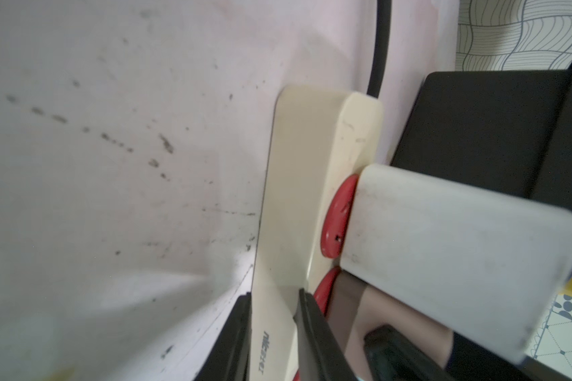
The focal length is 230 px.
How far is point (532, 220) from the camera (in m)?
0.064
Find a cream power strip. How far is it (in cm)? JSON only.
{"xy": [301, 178], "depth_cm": 8.2}
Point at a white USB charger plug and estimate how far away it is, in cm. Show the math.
Location: (447, 256)
Edges: (418, 311), (485, 190)
Apparent size = √((485 - 418)² + (311 - 190)²) = 138 px
Physical size ≈ 4.4 cm
Depth = focal length × physical size / apparent size = 230 × 4.4 / 138 = 7.3 cm
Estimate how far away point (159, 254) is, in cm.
6.7
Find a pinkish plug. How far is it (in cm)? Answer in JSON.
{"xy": [376, 312], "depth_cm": 9.0}
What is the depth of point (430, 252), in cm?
7.7
